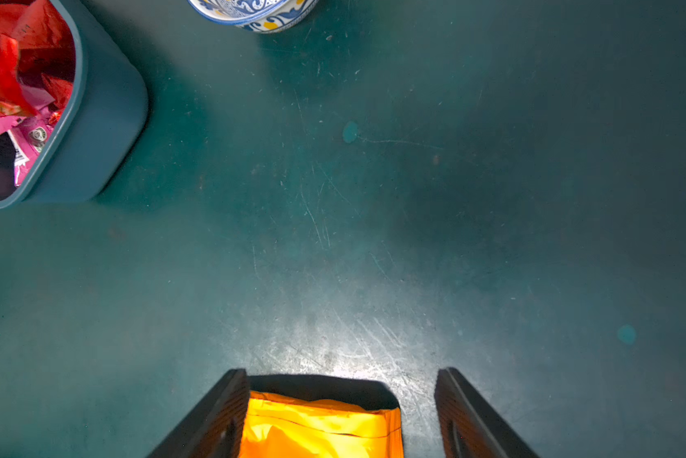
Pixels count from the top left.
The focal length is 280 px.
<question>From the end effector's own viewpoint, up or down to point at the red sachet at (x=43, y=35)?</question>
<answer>up</answer>
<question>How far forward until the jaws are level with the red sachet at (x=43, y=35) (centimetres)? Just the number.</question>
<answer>20.2</answer>
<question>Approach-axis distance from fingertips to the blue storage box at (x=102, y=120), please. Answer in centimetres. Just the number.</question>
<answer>18.2</answer>
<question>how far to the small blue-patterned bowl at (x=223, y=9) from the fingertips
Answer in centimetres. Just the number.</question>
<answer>24.3</answer>
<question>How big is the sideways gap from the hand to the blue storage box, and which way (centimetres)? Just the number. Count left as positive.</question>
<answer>19.4</answer>
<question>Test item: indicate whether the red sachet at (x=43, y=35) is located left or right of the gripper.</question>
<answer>left</answer>
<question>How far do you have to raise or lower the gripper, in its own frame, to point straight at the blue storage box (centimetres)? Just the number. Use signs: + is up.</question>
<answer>6.5</answer>
